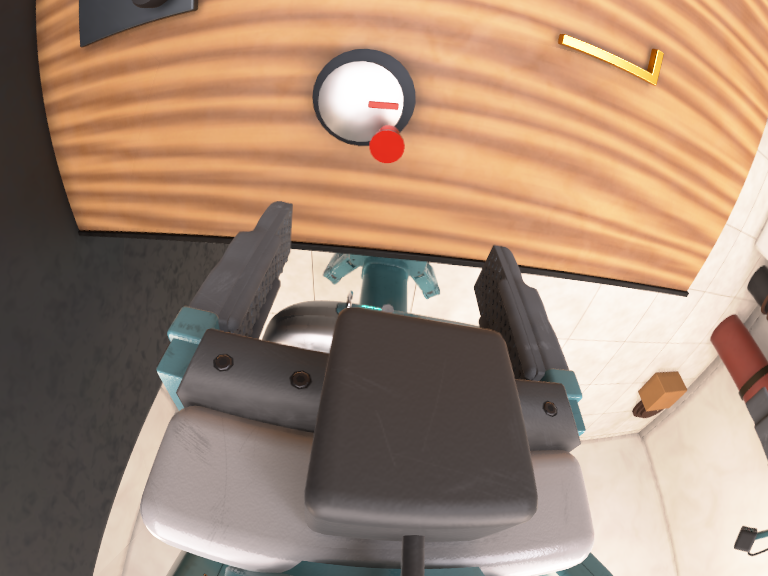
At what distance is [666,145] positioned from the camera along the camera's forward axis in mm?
284

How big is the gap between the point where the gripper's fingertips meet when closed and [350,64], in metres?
0.192

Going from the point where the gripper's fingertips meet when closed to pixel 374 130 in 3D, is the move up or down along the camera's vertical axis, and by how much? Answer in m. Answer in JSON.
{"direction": "up", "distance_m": 0.122}

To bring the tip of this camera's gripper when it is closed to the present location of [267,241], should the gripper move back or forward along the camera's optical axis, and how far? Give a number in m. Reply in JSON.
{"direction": "back", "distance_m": 0.039}

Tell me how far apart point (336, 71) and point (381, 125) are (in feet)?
0.210

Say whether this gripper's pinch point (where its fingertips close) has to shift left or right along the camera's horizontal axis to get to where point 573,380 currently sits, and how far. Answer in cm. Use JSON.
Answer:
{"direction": "right", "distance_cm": 5.8}

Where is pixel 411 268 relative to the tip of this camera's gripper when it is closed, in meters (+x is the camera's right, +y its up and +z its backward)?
(0.096, 0.051, -1.038)

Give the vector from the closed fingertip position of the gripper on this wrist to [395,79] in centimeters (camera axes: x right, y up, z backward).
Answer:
(0.7, 15.9, -9.0)

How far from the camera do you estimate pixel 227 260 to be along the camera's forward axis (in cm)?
10.5

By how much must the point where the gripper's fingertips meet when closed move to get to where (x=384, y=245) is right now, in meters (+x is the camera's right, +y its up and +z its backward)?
(-0.002, 0.033, -0.255)

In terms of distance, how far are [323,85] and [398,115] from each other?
72 millimetres

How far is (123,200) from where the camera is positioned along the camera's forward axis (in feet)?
1.219

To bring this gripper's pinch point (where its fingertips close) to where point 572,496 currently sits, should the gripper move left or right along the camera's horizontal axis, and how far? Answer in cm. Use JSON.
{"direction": "right", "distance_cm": 3.8}

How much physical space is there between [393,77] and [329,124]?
72 mm

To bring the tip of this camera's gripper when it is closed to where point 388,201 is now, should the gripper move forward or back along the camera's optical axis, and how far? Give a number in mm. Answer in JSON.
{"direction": "forward", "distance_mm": 216}

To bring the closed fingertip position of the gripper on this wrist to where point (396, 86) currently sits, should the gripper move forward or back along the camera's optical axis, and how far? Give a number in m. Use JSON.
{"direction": "forward", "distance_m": 0.094}

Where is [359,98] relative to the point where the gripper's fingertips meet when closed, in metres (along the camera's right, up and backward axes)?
(-0.024, 0.144, -0.098)

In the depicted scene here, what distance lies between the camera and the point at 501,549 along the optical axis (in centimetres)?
4.5

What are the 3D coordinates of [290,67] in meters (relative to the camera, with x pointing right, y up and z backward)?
(-0.094, 0.222, -0.275)

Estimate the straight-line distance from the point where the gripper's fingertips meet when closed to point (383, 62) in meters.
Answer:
0.212
